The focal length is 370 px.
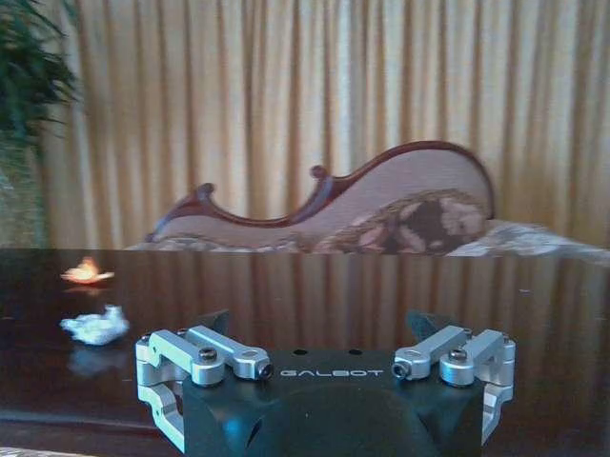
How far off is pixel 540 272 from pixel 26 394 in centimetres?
58.0

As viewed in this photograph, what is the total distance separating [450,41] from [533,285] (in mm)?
2119

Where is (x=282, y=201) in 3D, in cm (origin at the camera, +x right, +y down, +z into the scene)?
(-11.6, -18.6, 236.9)

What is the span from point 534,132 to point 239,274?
2.278 m

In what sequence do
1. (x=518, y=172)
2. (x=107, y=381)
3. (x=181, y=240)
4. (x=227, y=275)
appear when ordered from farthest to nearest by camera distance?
(x=518, y=172), (x=181, y=240), (x=227, y=275), (x=107, y=381)

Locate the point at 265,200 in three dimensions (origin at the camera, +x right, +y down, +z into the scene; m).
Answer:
(-0.228, -0.196, 2.407)

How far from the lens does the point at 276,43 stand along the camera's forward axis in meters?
2.240

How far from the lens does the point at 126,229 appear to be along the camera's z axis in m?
2.516

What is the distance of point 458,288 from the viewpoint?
44.9cm

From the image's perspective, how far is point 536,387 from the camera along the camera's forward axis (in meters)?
0.252

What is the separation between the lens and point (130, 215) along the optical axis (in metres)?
2.517

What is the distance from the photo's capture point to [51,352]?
30.7 centimetres

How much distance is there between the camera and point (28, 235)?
6.290 feet

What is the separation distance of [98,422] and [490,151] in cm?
238.0

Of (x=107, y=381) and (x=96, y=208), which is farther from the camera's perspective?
(x=96, y=208)

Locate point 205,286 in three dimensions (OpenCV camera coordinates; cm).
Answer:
(-12.1, 7.0, 47.3)

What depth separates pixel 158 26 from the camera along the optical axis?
2296 millimetres

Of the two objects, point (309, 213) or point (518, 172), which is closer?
point (309, 213)

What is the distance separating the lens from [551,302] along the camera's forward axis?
40.5 centimetres

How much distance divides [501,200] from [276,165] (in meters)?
1.369

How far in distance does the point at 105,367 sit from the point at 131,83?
8.267 feet

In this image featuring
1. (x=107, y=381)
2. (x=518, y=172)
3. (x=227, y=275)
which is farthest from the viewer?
(x=518, y=172)

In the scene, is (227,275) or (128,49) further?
(128,49)
